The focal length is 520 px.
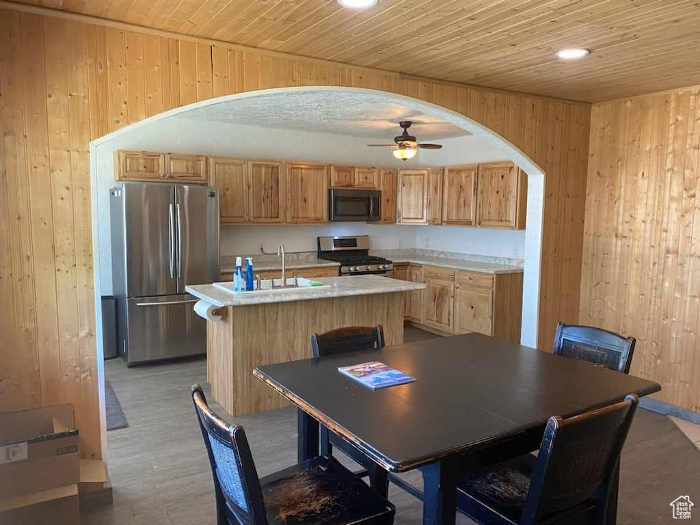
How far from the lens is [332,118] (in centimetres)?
566

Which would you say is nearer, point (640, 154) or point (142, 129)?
point (640, 154)

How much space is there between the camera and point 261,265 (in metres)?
6.14

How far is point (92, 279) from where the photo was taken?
273cm

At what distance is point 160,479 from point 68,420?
2.13 ft

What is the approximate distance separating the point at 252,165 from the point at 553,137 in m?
3.14

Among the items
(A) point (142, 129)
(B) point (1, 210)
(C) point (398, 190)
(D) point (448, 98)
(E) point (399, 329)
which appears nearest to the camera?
(B) point (1, 210)

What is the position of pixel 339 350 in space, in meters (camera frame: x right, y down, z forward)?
(-0.06, 0.46, 2.73)

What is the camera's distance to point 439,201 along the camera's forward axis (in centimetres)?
666

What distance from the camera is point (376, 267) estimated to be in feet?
21.7

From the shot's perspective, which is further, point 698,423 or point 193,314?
point 193,314

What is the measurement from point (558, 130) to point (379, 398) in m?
3.36

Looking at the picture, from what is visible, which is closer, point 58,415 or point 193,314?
point 58,415

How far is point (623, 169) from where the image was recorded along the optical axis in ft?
14.4

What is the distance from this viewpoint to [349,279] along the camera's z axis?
15.6ft

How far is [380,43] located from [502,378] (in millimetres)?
1938

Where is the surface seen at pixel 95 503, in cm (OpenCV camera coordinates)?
(-133, 126, 275)

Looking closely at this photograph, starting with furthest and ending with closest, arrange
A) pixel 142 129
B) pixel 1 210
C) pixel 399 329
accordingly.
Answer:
pixel 142 129 > pixel 399 329 > pixel 1 210

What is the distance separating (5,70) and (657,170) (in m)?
4.39

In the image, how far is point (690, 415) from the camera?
399 cm

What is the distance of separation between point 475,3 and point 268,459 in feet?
9.09

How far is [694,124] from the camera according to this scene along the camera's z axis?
392cm

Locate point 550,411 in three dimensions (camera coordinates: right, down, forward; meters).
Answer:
(0.72, 0.54, 1.89)
